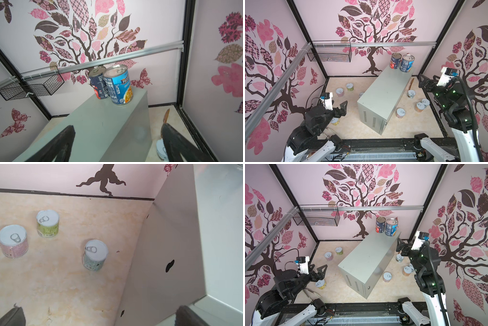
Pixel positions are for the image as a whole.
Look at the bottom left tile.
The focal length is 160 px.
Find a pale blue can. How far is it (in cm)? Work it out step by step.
Location: (95, 254)
Opposite edges: (84, 252), (106, 257)
Size in pixels = √((106 − 84)² + (257 − 252)²) = 23 px
Physical size ≈ 7.0 cm
Depth = focal length × physical size / size in pixels = 160 × 7.0 / 23 = 48.7 cm
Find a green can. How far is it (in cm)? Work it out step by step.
Location: (47, 223)
Opposite edges: (37, 223), (58, 223)
Size in pixels = 58 − 37 = 21 px
Physical size ≈ 6.8 cm
Depth = focal length × physical size / size in pixels = 160 × 6.8 / 21 = 51.8 cm
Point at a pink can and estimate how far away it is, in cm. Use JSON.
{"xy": [13, 241], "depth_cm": 45.5}
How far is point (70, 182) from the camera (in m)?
0.74
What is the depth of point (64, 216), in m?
0.64
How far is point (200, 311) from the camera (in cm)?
15.2
